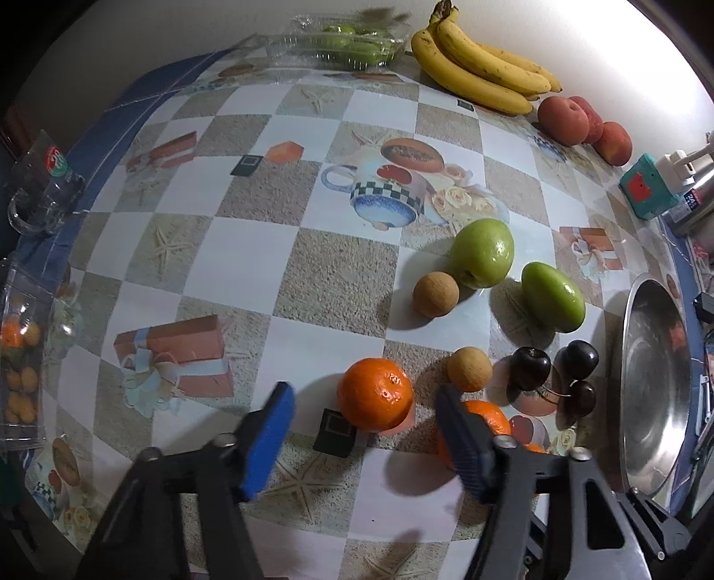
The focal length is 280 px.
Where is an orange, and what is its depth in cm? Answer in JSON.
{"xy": [375, 393], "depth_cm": 11.7}
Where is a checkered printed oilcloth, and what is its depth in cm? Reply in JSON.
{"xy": [370, 188], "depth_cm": 18.3}
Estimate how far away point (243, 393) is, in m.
0.140
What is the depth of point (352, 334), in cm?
15.5
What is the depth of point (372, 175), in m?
0.186
